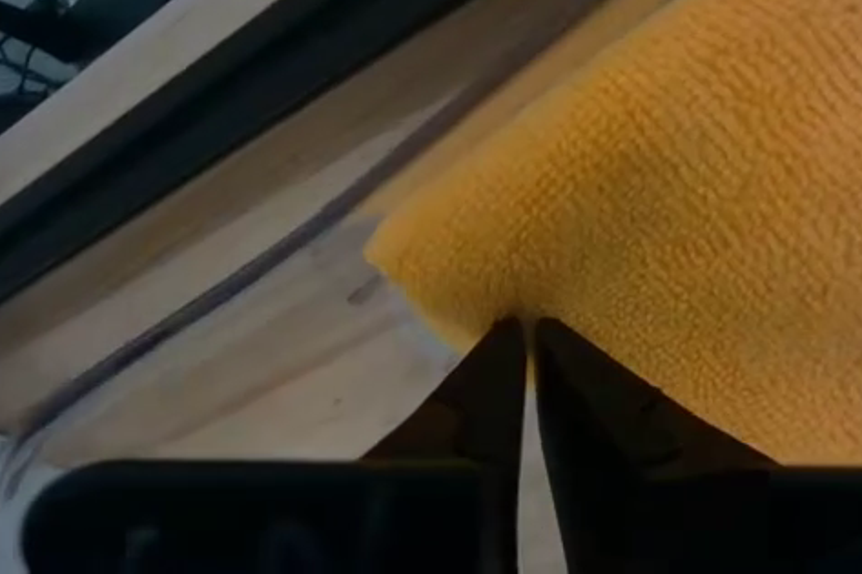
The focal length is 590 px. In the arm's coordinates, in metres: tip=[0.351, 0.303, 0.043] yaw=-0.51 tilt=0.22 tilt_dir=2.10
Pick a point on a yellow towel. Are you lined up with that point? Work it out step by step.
Yellow towel: at (768, 201)
Where the gripper would land: (549, 312)
Error right in the picture ≈ 0.045 m
Error up in the picture ≈ 0.025 m
Picture right, in the arm's axes = (cos(yaw), sin(yaw)) = (cos(-0.51), sin(-0.51)) = (0.873, -0.488)
Picture up, in the arm's axes = (-sin(yaw), cos(yaw)) = (0.488, 0.873)
Move = error right · picture right + error up · picture up = 0.045 · (0.873, -0.488) + 0.025 · (0.488, 0.873) = (0.051, 0.000) m
New position = tip + move = (0.351, 0.303) + (0.051, 0.000) = (0.402, 0.303) m
Length of the move = √(0.051² + 0.000²) = 0.051 m
Lined up (within 0.02 m)? 0.051 ≥ 0.02, so no
